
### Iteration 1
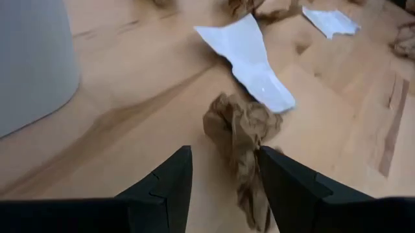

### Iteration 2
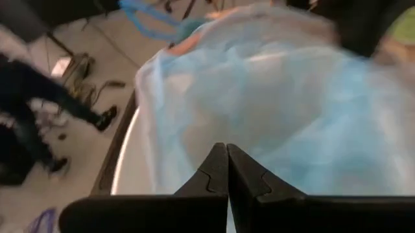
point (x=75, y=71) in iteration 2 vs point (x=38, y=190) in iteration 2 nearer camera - point (x=38, y=190) in iteration 2
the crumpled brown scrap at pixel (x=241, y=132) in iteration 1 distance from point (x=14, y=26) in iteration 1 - 10.7 centimeters
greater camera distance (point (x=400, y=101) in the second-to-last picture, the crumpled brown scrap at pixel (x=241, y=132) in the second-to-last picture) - point (x=400, y=101) in the second-to-last picture
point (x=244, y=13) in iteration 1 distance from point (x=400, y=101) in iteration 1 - 21.9 centimeters
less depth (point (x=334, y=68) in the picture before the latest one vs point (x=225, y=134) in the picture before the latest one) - point (x=225, y=134) in the picture before the latest one
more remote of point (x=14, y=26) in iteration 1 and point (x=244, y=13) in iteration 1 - point (x=244, y=13) in iteration 1
